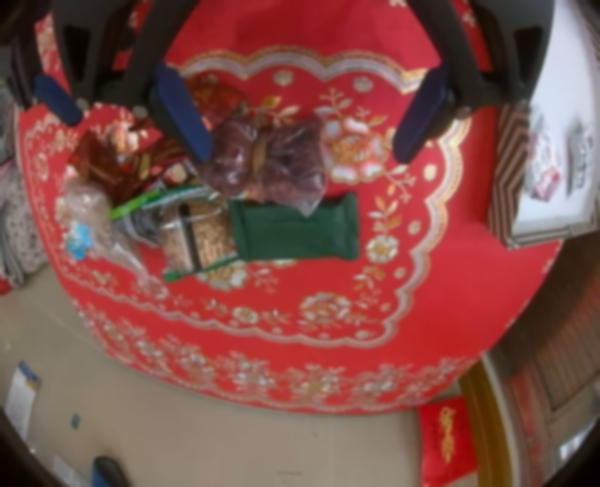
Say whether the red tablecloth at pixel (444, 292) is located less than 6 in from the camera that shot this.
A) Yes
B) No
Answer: B)
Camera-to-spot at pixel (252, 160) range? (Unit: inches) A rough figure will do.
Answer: 5 in.
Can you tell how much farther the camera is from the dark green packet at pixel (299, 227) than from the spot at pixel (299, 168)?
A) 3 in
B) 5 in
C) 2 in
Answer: C)
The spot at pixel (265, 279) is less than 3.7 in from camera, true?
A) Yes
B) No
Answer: B)
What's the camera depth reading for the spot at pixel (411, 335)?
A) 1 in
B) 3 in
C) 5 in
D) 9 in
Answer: D)
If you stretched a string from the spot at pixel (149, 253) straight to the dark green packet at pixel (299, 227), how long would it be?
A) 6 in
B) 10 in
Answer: A)
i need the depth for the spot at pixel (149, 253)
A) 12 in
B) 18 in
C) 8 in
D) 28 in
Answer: C)
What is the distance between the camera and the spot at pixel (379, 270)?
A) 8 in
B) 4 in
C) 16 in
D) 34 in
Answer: A)
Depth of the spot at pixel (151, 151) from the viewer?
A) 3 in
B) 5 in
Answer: B)
